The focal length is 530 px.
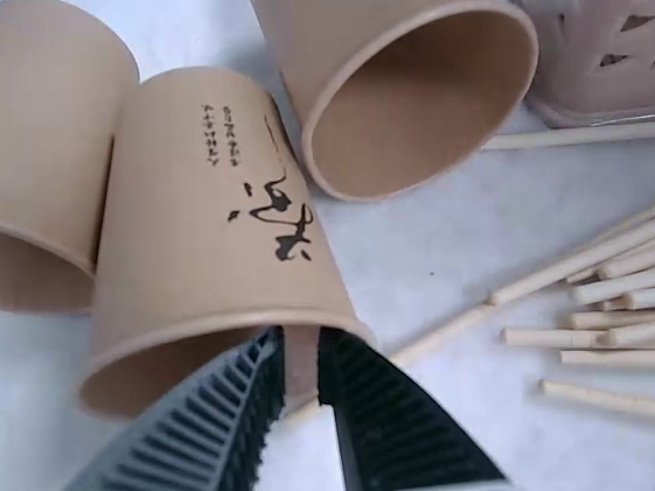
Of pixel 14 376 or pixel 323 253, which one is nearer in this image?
pixel 323 253

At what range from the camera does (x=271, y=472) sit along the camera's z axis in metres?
0.159

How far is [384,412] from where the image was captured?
0.098 m

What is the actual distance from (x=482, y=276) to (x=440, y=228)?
0.021 metres

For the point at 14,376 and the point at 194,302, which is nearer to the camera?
the point at 194,302

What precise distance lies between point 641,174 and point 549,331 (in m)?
0.067

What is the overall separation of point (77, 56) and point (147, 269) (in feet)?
0.290

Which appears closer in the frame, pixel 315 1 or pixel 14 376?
pixel 315 1

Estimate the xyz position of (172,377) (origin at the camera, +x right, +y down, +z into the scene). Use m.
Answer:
(-0.042, 0.035, 0.141)

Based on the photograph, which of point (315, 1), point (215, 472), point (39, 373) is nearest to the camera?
point (215, 472)

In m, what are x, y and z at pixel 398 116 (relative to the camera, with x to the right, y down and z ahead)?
(0.026, -0.048, 0.194)

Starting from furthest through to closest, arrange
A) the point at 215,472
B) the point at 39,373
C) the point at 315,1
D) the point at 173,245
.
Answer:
the point at 39,373, the point at 315,1, the point at 173,245, the point at 215,472

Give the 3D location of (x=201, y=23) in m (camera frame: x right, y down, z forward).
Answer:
(-0.053, -0.094, 0.222)

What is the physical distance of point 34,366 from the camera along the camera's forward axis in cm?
17.8

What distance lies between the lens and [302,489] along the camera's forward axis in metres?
0.157

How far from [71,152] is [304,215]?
6.9cm

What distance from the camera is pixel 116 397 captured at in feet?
0.423

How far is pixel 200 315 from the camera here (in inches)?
3.97

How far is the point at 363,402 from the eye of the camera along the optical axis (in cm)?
10.1

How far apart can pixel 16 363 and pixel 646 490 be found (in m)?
0.199

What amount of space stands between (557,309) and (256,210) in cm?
10.3

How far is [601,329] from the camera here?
16.0cm

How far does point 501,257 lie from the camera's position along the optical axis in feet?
0.577
